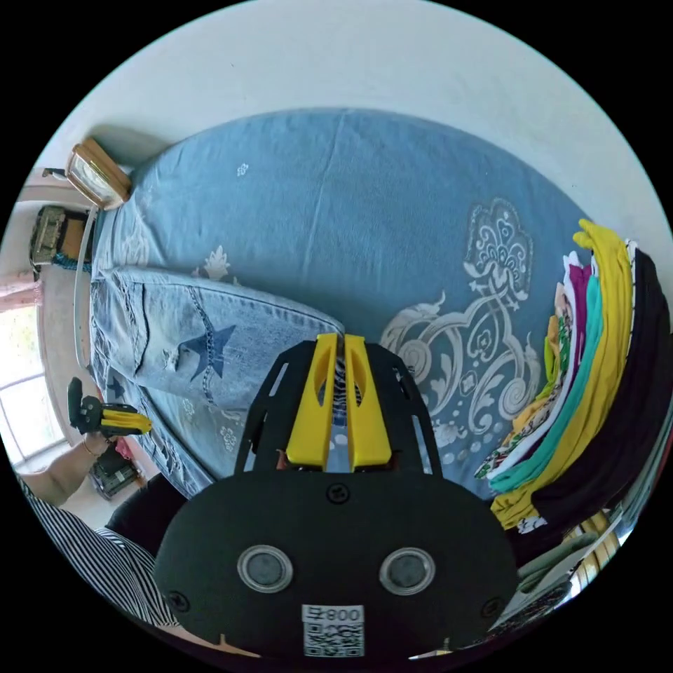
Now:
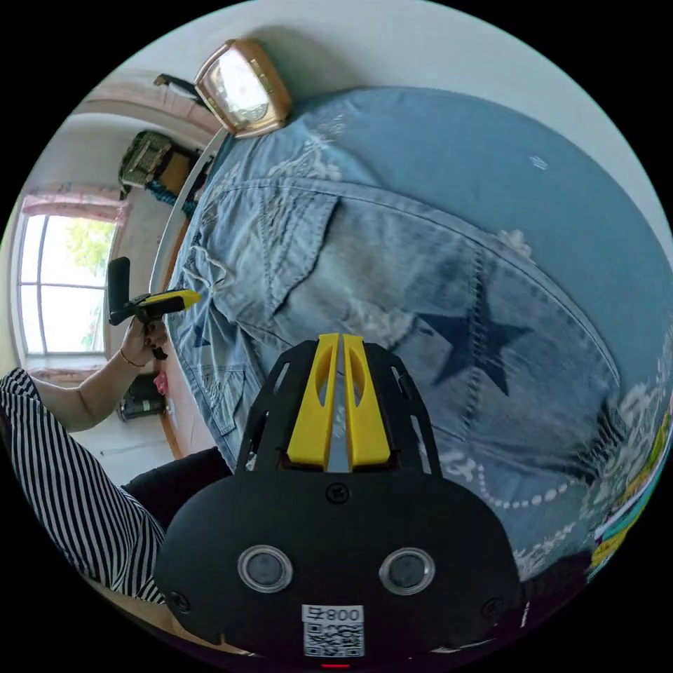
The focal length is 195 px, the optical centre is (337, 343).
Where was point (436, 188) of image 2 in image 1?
[179, 257]
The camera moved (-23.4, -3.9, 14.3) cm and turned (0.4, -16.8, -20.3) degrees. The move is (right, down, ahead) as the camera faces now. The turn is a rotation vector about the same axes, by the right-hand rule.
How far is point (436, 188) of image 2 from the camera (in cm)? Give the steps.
Match in image 1: (179, 257)
Lens distortion: too large to triangulate
Estimated depth: about 16.6 cm
